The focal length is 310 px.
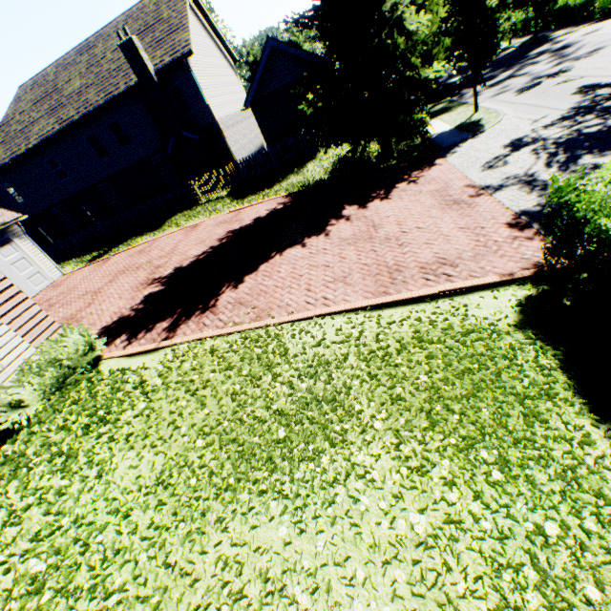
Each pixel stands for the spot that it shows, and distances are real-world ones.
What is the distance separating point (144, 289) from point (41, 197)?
2099 centimetres

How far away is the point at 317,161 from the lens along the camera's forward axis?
16.8m

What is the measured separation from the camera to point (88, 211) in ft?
79.9

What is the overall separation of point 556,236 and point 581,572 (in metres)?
4.65

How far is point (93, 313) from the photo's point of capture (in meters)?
10.6

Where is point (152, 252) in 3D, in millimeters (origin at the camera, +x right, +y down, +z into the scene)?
(-7237, -2503, 14430)

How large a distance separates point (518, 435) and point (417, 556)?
5.85 feet

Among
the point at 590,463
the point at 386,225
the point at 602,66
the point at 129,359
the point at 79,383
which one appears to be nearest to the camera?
the point at 590,463

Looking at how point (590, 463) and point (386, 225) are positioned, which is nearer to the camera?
point (590, 463)

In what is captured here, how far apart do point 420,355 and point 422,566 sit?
267 cm

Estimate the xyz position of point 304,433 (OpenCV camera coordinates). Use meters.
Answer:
(-0.02, 1.80, 4.29)

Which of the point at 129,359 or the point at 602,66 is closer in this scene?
the point at 129,359

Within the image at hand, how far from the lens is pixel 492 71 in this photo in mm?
23250

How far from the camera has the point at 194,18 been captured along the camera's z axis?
803 inches

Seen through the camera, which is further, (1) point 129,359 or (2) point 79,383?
(1) point 129,359

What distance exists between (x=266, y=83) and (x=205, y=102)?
156 inches

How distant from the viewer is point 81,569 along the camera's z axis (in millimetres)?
3625

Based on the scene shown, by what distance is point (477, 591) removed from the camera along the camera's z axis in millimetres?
2688

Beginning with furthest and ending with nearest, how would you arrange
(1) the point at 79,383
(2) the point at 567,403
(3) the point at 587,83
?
(3) the point at 587,83 > (1) the point at 79,383 > (2) the point at 567,403

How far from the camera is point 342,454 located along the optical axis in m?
3.96

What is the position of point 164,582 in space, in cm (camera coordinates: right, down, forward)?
(-155, 305, 336)

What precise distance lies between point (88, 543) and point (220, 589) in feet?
6.35

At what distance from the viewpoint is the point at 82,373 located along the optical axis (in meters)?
7.08
